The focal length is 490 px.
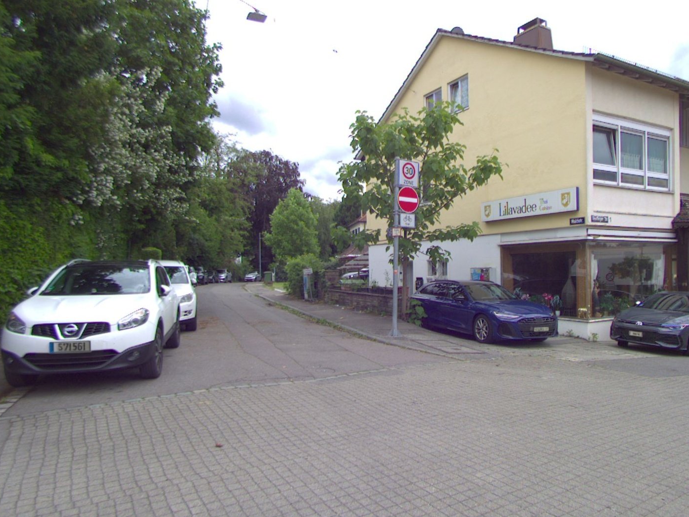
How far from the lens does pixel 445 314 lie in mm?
13008

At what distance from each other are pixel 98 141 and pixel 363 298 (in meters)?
9.18

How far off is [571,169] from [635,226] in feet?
8.59

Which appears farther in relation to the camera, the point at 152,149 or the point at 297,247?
the point at 297,247

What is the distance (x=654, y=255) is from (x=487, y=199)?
16.9 feet

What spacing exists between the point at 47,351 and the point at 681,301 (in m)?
14.4

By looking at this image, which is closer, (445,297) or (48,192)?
(48,192)

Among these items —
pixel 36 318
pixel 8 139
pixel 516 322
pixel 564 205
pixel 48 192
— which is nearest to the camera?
pixel 36 318

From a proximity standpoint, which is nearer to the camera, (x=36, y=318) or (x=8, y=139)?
(x=36, y=318)

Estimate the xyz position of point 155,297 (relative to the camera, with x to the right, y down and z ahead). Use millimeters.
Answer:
(-2705, 537, 7145)

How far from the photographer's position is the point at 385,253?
21.3 m

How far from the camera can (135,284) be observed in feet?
29.1

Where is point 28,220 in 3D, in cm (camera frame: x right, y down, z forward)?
(-573, -66, 915)

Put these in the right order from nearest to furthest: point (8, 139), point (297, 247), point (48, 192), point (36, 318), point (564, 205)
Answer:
point (36, 318) < point (8, 139) < point (48, 192) < point (564, 205) < point (297, 247)

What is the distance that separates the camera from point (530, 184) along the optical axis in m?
14.3

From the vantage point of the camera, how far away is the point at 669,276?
1467 cm

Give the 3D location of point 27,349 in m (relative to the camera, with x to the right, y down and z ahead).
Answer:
(-3.67, 1.02, 5.81)

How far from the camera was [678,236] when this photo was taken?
14.6 meters

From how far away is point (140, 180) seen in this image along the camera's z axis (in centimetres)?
1337

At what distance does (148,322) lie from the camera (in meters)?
6.42

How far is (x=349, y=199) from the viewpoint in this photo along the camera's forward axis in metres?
14.5

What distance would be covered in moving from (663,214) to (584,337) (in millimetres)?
4741

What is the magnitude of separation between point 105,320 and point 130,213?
350 inches
